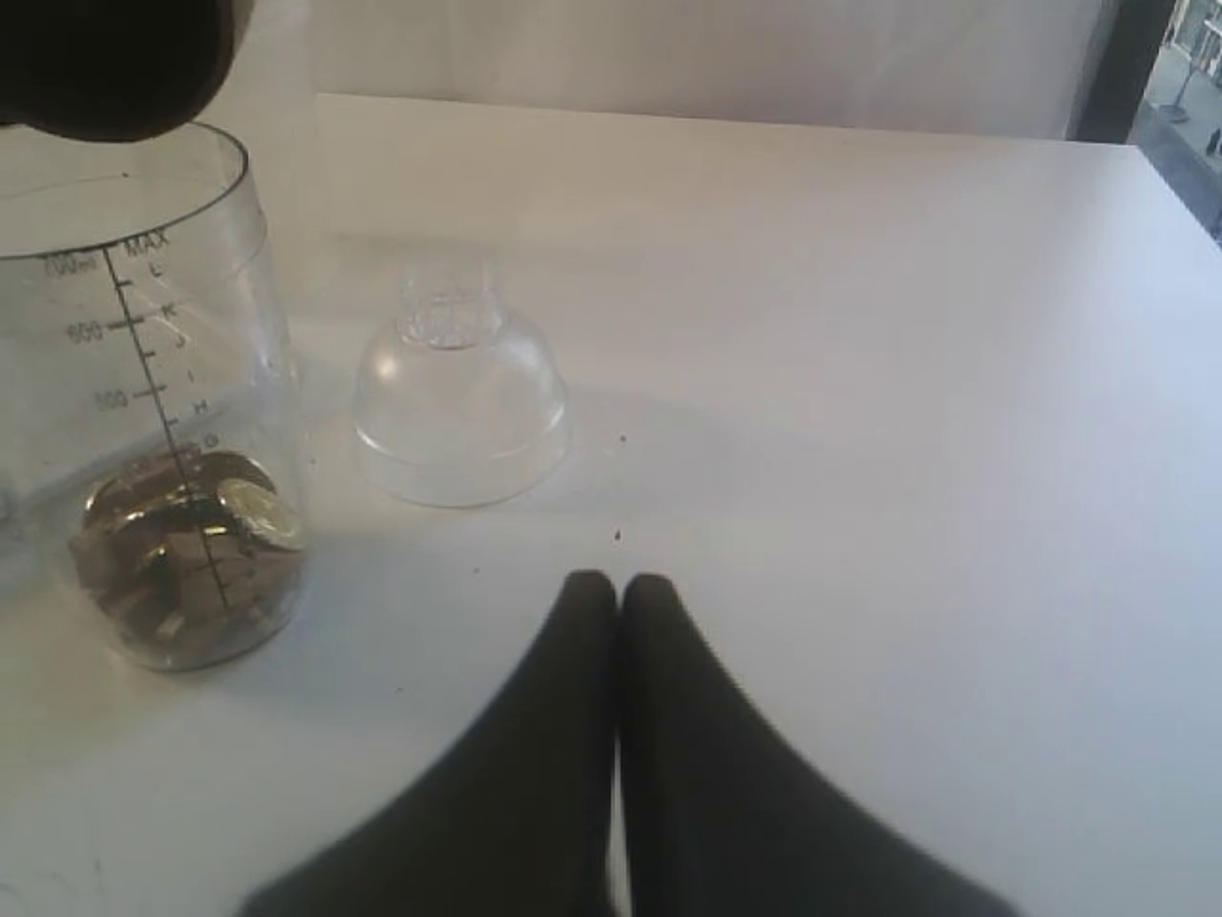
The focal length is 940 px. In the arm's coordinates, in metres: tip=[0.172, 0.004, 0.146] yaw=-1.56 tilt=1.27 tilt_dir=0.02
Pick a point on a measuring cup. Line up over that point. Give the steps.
Measuring cup: at (178, 409)
Spot straight below the gripper: below the image
Error right in the image: about -0.110 m
Error up in the image: about 0.116 m
Image right, in the arm's axes = (cos(yaw), sin(yaw)) = (cos(-1.56), sin(-1.56)) = (0.011, -1.000)
Image up, in the arm's axes = (-sin(yaw), cos(yaw)) = (1.000, 0.011)
Move = error right * image right + error up * image up = -0.110 * (0.011, -1.000) + 0.116 * (1.000, 0.011) = (0.115, 0.111) m
Target = tip + move = (0.172, 0.004) + (0.115, 0.111) = (0.287, 0.115) m
Length of the move = sqrt(0.115^2 + 0.111^2) = 0.160 m
Lined up to begin with (within 0.02 m)? 0.160 >= 0.02, so no
